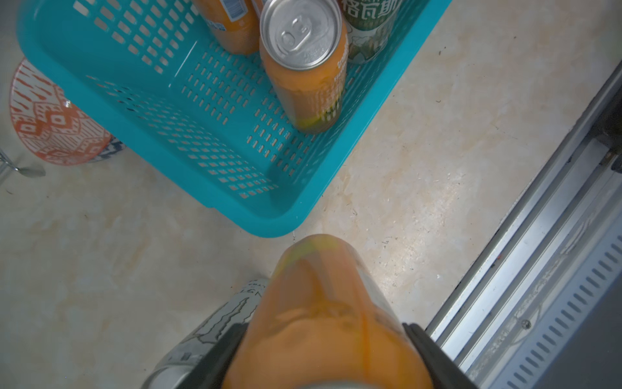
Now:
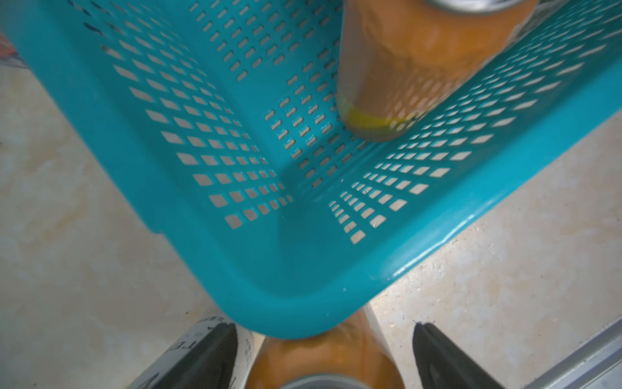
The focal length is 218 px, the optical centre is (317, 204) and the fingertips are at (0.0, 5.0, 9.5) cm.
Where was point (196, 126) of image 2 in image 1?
[210, 157]
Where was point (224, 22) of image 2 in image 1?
[205, 92]
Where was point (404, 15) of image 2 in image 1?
[287, 76]
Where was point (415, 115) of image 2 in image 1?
[331, 107]
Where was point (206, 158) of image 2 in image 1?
[220, 170]
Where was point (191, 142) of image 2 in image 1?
[211, 165]
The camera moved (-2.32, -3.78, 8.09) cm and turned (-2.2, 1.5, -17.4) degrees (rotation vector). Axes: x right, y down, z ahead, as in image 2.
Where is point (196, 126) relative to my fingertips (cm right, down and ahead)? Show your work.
Match in image 1: (210, 157)
Lens distortion: small
Corrected for the turn = (210, 157) rotated by (2.2, -1.5, 17.4) degrees = (222, 116)
Parallax in x = 222 - 196 = 26 px
Pixels from centre = 222 - 317 = -95 px
Depth = (focal length * move right - pixels from centre * move ahead) / parallax = (218 * (-2.32) - (-95) * 8.09) / 26 = (-505.76 - (-768.55)) / 26 = 262.79 / 26 = 10.1 cm
Right of the camera: about -5.6 cm
Down from the camera: about -3.4 cm
From the fingertips = (right, down, depth) - fingertips = (-5.6, -3.4, 10.1) - (0.0, 5.0, 9.5) = (-5.6, -8.4, 0.6) cm
If I closed now, would that point be between the fingertips? no
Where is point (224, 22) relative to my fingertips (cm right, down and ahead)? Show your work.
Match in image 1: (205, 92)
Lens distortion: small
Corrected for the turn = (205, 92) rotated by (2.2, -1.5, 17.4) degrees = (237, 49)
Parallax in y = 49 - 22 = 27 px
Pixels from centre = 49 - 204 = -155 px
Depth = (focal length * move down - pixels from centre * move ahead) / parallax = (218 * (-3.78) - (-155) * 8.09) / 27 = (-824.04 - (-1253.95)) / 27 = 429.91 / 27 = 15.9 cm
Right of the camera: about -6.8 cm
Down from the camera: about -12.5 cm
From the fingertips = (right, down, depth) - fingertips = (-6.8, -12.5, 15.9) - (0.0, 5.0, 9.5) = (-6.8, -17.5, 6.4) cm
If I closed now, would that point be between the fingertips? no
